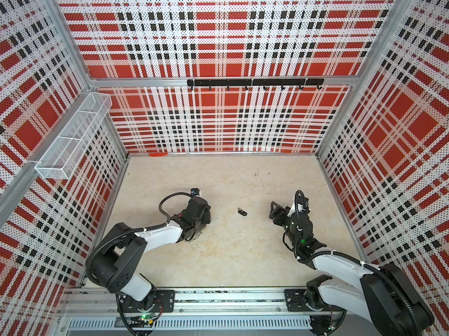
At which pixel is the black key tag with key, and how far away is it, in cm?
(240, 211), 98.9 cm
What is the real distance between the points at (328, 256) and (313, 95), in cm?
76.5
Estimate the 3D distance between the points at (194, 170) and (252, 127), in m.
0.409
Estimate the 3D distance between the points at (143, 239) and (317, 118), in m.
1.054
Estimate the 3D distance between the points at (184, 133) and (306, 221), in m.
0.807
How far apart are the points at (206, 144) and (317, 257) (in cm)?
88.0
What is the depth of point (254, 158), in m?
1.231
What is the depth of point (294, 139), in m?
1.229
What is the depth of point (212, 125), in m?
1.151
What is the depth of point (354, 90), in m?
0.937
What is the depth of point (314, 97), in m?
1.008
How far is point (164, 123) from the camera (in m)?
1.130
